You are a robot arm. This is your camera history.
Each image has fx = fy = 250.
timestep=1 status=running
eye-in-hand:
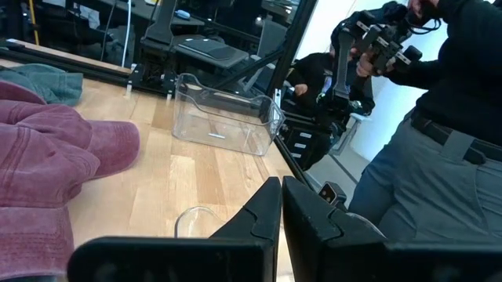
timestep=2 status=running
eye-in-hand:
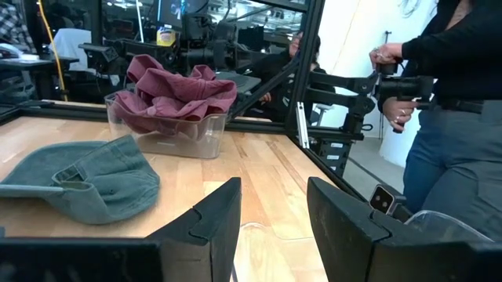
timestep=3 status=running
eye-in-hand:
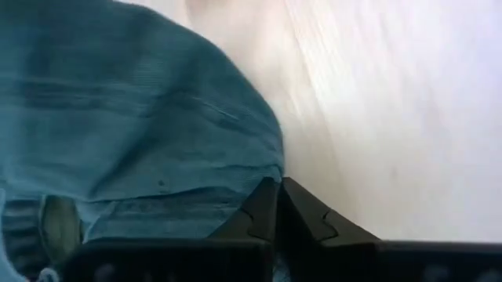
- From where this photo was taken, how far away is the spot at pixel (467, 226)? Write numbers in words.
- Eleven centimetres.
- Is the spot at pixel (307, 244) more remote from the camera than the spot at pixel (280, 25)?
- No.
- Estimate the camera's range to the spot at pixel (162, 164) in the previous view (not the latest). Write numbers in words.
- Fifty-two centimetres.
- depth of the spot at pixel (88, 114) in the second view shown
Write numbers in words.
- Seventy centimetres.
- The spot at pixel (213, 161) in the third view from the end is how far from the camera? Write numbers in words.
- Fifty-four centimetres.
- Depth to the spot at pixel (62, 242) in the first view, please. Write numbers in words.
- Twenty-four centimetres.
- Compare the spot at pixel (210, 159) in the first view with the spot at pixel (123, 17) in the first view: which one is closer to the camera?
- The spot at pixel (210, 159) in the first view.
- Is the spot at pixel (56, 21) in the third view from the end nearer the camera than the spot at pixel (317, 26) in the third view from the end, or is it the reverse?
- The spot at pixel (56, 21) in the third view from the end.
